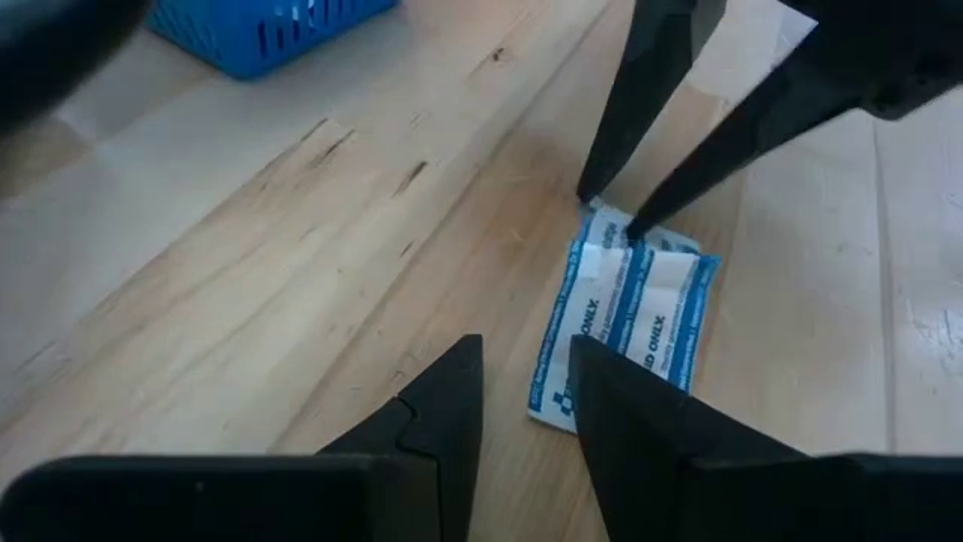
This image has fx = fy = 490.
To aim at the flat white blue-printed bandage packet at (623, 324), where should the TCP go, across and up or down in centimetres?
Right by 2.6 centimetres, up by 0.0 centimetres
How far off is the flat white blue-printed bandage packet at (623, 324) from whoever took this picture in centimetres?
Around 12.7 centimetres
